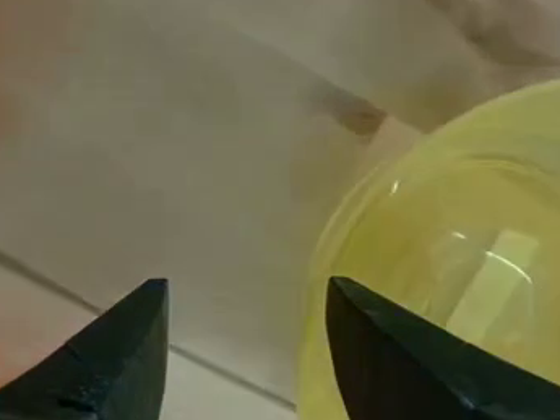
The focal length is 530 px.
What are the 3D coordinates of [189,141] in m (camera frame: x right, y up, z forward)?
(-0.025, 0.019, 0.146)

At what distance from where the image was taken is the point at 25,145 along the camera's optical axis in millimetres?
141

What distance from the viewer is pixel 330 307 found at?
4.24 inches

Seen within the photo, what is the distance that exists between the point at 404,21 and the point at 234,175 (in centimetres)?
6.1

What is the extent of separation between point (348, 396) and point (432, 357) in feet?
0.091

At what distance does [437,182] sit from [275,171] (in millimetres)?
45

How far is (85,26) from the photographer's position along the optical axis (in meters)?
0.139

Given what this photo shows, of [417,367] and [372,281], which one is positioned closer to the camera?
[417,367]

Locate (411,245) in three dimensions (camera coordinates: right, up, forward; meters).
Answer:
(0.036, -0.010, 0.156)

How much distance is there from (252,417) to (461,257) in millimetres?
77

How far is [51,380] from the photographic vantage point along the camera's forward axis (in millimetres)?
62

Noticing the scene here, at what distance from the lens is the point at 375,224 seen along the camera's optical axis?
0.506 feet

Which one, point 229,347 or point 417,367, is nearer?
point 417,367

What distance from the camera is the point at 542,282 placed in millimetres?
162

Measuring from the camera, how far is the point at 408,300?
158mm

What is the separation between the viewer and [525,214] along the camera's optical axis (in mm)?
159

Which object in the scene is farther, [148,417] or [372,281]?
[372,281]

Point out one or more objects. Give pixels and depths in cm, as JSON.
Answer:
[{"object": "yellow bowl", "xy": [507, 266], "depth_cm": 16.0}]
